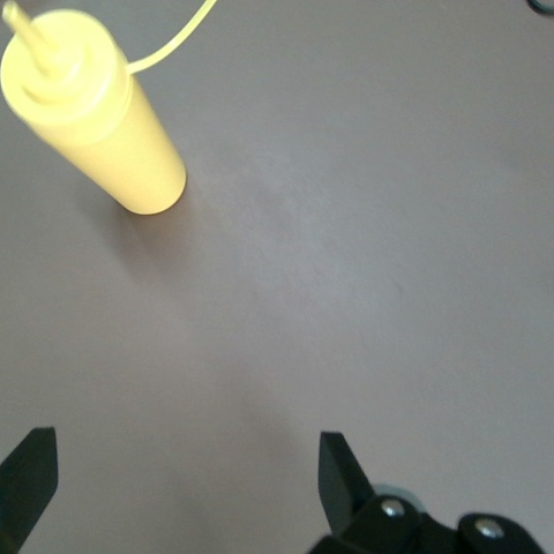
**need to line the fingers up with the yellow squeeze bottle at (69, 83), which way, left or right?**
Left, I think.

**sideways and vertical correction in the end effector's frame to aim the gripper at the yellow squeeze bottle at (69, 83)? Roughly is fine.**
Move the gripper 6 centimetres to the left and 15 centimetres up.

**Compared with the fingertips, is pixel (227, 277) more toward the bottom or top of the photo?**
Pixel (227, 277) is closer to the top edge than the fingertips.

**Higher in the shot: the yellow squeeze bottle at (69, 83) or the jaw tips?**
The yellow squeeze bottle at (69, 83) is higher in the shot.

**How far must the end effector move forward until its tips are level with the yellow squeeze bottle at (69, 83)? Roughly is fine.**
Close to 6 centimetres.

